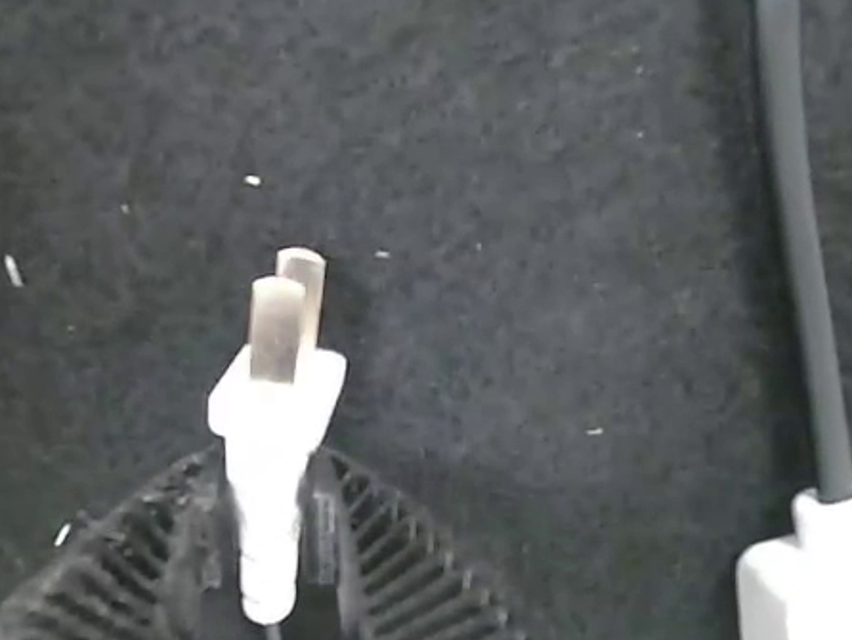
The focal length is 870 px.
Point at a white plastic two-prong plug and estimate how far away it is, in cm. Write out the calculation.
Position in the image: (274, 398)
Edge pixels: (239, 558), (307, 250)
Span in pixels = sqrt((307 - 239)^2 + (558 - 250)^2) = 315 px
Physical span: about 4.3 cm
Distance from the camera = focal length * physical span / span in pixels = 870 * 4.3 / 315 = 11.9 cm
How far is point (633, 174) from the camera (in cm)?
11.4
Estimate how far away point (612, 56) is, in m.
0.110
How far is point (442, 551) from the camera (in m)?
0.102
